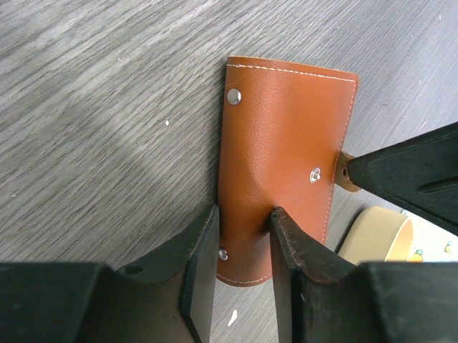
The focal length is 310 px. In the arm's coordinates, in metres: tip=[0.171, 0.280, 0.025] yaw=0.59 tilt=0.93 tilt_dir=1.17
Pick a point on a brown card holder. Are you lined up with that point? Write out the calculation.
Brown card holder: at (289, 99)
Where the gripper would land, going straight down: (242, 212)
Gap right in the picture ≈ 0.011 m
Gap up in the picture ≈ 0.055 m
Picture right, in the arm's axes = (cos(yaw), sin(yaw)) = (cos(0.59), sin(0.59)) = (0.831, 0.556)
Picture up, in the arm's axes = (-sin(yaw), cos(yaw)) = (-0.556, 0.831)
Move = gap right × picture right + gap up × picture up = 0.011 × (0.831, 0.556) + 0.055 × (-0.556, 0.831) = (-0.021, 0.052) m
Goal = tip + move = (0.171, 0.280) + (-0.021, 0.052) = (0.150, 0.332) m
Length of the move = √((-0.021)² + 0.052²) = 0.056 m
Lined up (within 0.02 m)? 0.056 ≥ 0.02, so no
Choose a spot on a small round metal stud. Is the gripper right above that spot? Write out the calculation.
Small round metal stud: at (234, 96)
Where the gripper would land, going straight down: (242, 212)
Gap right in the picture ≈ -0.004 m
Gap up in the picture ≈ 0.055 m
Picture right, in the arm's axes = (cos(yaw), sin(yaw)) = (cos(0.59), sin(0.59)) = (0.831, 0.556)
Picture up, in the arm's axes = (-sin(yaw), cos(yaw)) = (-0.556, 0.831)
Move = gap right × picture right + gap up × picture up = -0.004 × (0.831, 0.556) + 0.055 × (-0.556, 0.831) = (-0.034, 0.043) m
Goal = tip + move = (0.171, 0.280) + (-0.034, 0.043) = (0.137, 0.323) m
Length of the move = √((-0.034)² + 0.043²) = 0.055 m
Lined up (within 0.02 m)? 0.055 ≥ 0.02, so no
